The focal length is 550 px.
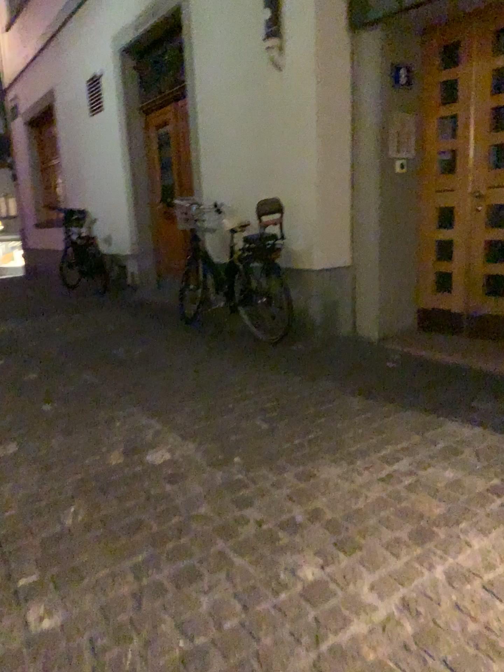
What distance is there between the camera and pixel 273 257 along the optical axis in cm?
430

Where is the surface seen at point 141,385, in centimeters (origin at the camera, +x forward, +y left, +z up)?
(342, 68, -35)

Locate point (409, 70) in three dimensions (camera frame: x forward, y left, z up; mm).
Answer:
(3846, -1102, 1791)

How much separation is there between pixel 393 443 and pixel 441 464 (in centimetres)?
26

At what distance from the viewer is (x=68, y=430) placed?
284cm

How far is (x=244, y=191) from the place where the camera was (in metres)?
4.64

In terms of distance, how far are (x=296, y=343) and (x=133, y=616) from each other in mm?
2647

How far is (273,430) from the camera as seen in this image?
2734 mm

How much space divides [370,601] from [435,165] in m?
3.22

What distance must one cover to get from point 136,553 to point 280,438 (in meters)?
0.98

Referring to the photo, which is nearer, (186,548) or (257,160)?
(186,548)

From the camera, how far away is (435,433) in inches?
102

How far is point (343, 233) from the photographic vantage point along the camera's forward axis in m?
4.02

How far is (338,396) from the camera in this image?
311 centimetres

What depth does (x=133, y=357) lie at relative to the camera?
4004 mm

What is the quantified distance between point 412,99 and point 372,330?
1661mm

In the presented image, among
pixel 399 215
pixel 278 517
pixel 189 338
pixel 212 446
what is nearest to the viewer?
pixel 278 517

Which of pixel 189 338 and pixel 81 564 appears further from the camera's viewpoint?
pixel 189 338

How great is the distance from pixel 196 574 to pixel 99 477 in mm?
787

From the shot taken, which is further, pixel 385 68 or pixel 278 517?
pixel 385 68

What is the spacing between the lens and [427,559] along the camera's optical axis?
5.75 feet

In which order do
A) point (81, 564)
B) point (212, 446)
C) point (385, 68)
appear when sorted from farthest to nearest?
point (385, 68) → point (212, 446) → point (81, 564)

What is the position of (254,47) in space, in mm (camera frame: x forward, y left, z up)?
(4238, -29, 2155)
